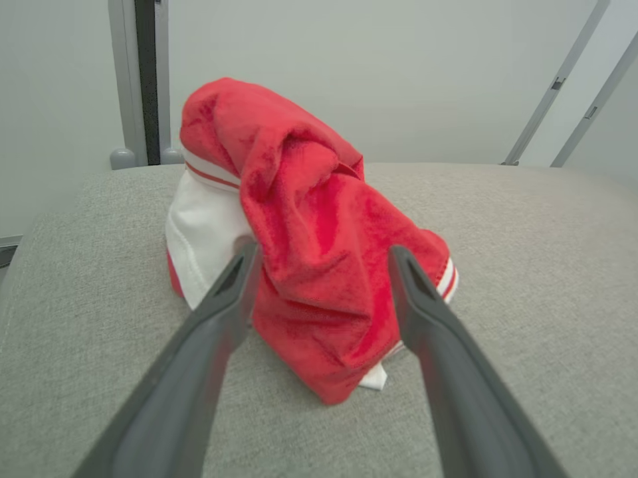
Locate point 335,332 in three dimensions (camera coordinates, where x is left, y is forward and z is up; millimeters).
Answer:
(-7, 144, -41)

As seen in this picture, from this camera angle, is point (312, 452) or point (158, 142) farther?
point (158, 142)

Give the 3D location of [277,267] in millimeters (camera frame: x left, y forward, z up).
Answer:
(17, 130, -12)

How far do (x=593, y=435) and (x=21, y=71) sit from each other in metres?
0.699

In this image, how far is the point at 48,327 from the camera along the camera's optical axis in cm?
18.4

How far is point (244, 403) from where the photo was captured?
0.520ft

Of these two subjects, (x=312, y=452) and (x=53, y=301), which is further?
(x=53, y=301)

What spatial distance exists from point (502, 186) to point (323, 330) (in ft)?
1.302

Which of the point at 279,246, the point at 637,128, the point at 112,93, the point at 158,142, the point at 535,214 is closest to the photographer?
the point at 279,246

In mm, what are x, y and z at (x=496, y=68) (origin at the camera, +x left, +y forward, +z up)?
(-444, 792, 429)

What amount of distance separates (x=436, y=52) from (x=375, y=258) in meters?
0.720

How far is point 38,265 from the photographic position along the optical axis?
225 millimetres

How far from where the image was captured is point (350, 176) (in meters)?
0.141

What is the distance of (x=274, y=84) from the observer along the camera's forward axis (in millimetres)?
590

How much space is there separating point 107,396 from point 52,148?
514 mm

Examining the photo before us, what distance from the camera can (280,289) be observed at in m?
0.131

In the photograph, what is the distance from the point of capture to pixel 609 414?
18.5 cm

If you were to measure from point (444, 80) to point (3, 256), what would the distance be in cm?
98.5

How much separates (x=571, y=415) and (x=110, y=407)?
9.76 inches

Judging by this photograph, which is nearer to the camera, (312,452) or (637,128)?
(312,452)

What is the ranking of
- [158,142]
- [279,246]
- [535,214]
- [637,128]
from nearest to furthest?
[279,246], [535,214], [158,142], [637,128]

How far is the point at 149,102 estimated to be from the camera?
20.78 inches

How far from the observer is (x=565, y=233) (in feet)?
1.191
